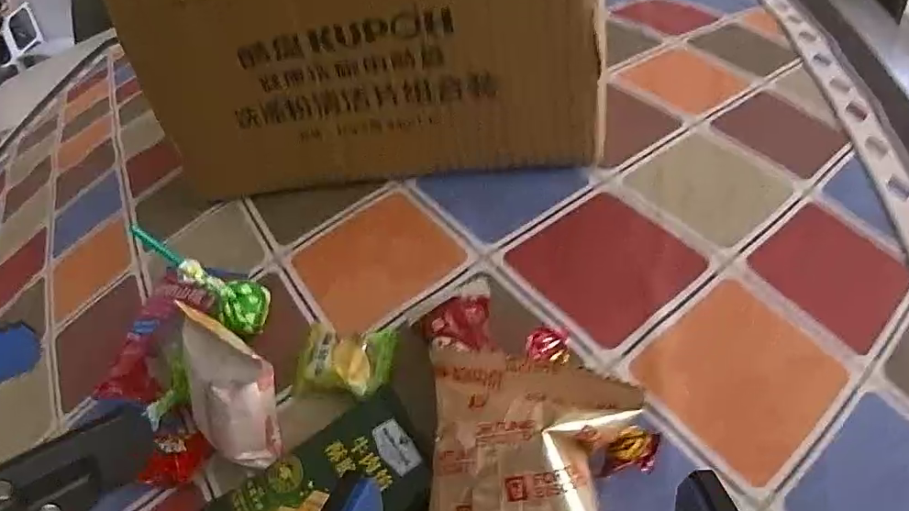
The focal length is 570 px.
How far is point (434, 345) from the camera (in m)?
0.200
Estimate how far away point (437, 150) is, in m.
0.266
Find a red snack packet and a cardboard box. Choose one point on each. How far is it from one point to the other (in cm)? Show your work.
Red snack packet: at (461, 321), depth ≈ 20.4 cm
Cardboard box: at (405, 15), depth ≈ 20.4 cm
Difference across the image ≈ 12.9 cm
Depth difference = 20.4 − 20.4 = 0.0 cm
Total distance = √(difference across the image² + depth difference²) = √(12.9² + 0.0²) = 12.9 cm
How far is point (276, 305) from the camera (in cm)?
24.1
